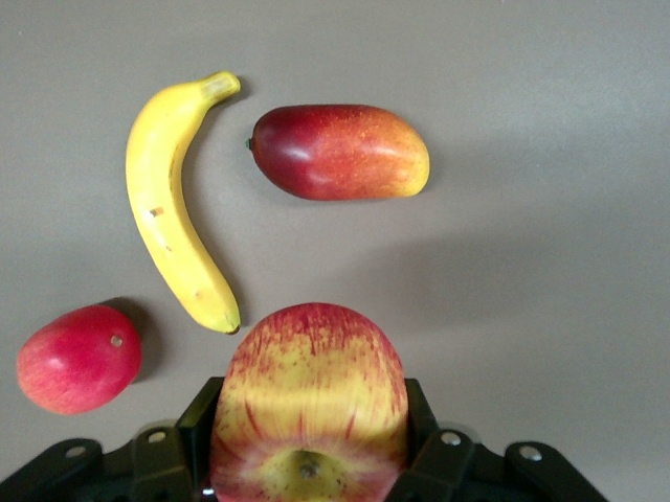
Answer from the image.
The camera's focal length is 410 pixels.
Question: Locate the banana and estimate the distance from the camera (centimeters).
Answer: (173, 231), 28.6 centimetres

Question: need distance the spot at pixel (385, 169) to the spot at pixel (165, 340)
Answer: 23.0 centimetres

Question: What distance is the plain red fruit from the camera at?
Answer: 27.6 centimetres

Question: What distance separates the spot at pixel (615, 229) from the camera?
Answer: 31.2 centimetres

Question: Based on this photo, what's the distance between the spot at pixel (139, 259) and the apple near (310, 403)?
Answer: 26.5 centimetres

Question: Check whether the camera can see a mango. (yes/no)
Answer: Yes

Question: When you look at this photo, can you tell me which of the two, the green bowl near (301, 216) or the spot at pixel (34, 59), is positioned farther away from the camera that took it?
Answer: I'd need a view that shows the green bowl, and this one doesn't.

